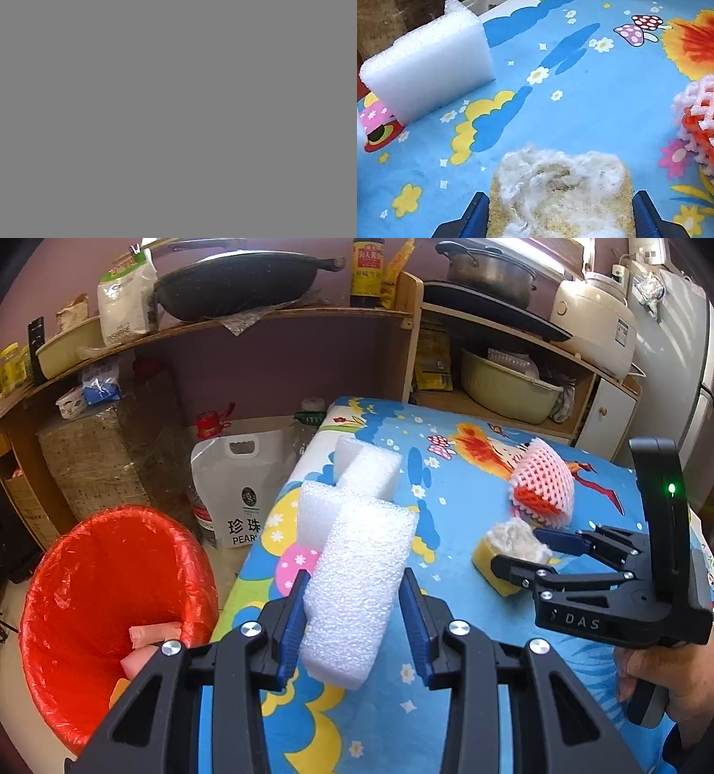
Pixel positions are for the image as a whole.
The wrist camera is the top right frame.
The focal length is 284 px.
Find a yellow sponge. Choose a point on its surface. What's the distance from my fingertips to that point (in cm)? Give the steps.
Where the fingertips would meet: at (564, 206), depth ≈ 12.9 cm
Yellow sponge: at (559, 220), depth ≈ 10.9 cm
Forward = object depth - fingertip depth = 10.9 - 12.9 = -2.0 cm
Right of the fingertips ≈ -0.2 cm
Down from the fingertips ≈ 0.0 cm
Distance = √(forward² + right² + down²) = √((-2.0)² + (-0.2)² + 0.0²) = 2.0 cm
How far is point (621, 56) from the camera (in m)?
0.217
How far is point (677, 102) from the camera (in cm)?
14.4
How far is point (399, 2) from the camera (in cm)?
58.3
